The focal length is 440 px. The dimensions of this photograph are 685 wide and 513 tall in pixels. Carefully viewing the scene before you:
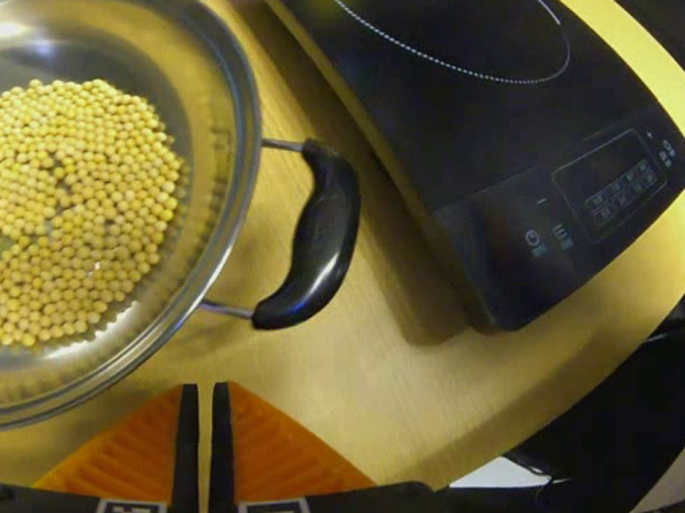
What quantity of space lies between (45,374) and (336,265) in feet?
0.460

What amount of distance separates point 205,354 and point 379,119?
0.156m

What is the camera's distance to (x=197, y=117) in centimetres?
20.1

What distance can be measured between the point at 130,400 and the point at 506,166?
227 mm

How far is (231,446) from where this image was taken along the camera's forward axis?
105 millimetres

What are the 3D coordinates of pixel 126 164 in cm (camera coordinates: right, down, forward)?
(-11.5, -5.5, 20.5)

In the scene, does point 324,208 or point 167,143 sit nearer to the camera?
point 324,208

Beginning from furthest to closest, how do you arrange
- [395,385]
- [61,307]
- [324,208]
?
1. [395,385]
2. [61,307]
3. [324,208]

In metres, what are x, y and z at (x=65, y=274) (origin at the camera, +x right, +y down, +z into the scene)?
(-0.134, 0.014, 0.180)

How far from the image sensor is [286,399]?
0.200 meters

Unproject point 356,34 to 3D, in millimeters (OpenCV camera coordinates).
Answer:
(17, -145, 225)

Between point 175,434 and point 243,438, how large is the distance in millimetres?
19

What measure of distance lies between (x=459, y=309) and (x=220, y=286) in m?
0.129

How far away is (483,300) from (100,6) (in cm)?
28.2

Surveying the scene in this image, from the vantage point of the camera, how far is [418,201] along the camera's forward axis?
7.78 inches

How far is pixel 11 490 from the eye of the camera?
58 mm

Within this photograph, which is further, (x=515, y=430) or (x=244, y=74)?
(x=515, y=430)

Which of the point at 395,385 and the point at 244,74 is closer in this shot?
the point at 244,74

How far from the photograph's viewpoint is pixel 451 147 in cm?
20.8

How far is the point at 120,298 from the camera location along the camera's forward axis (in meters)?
0.185

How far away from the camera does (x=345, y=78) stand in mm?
211

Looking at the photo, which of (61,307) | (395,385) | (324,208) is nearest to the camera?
(324,208)

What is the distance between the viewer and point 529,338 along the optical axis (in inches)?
9.37
